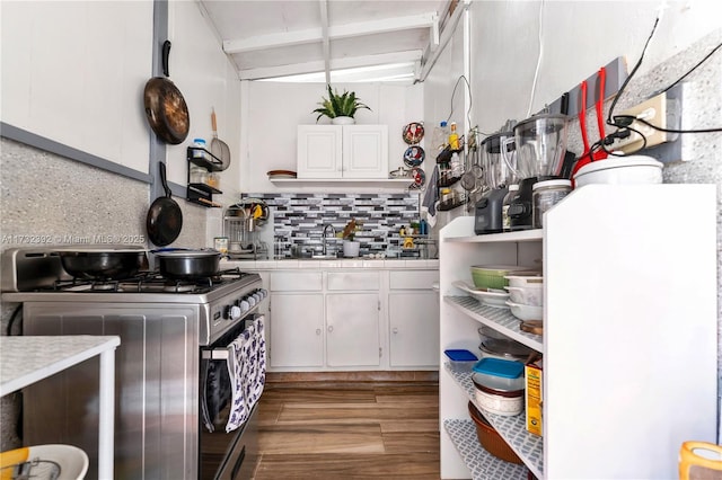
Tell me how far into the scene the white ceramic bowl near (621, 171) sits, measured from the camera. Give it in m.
1.01 m.
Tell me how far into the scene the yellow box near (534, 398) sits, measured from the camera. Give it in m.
1.17 m.
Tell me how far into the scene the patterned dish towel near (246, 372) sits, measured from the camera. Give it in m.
1.51 m.
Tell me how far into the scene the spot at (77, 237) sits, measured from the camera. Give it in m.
1.58 m.
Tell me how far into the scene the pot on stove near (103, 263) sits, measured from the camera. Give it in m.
1.38 m.
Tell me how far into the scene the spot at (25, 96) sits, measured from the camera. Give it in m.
1.34 m.
